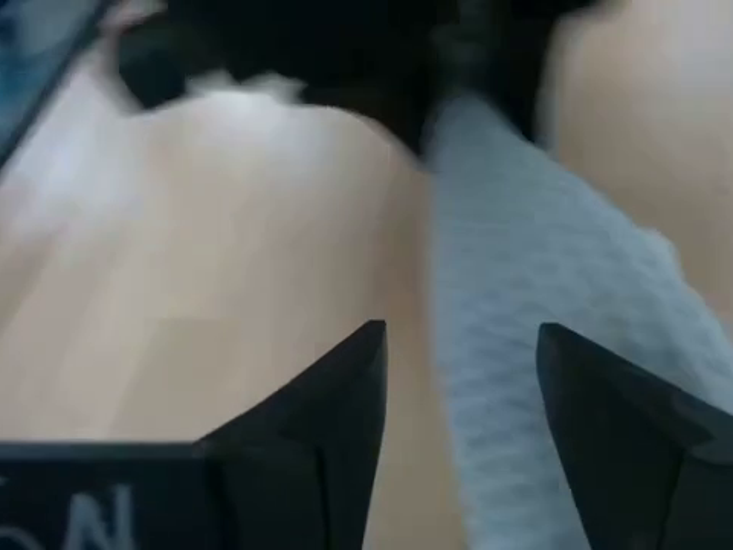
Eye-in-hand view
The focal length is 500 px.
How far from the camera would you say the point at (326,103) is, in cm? Around 13.9 cm.
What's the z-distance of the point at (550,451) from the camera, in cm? Around 9.8 cm.
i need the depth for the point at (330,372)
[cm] Around 8.4 cm.
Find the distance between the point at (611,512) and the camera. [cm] Around 7.3 cm.
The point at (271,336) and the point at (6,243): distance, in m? Around 0.201 m.
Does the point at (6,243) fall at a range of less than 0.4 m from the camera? Yep.
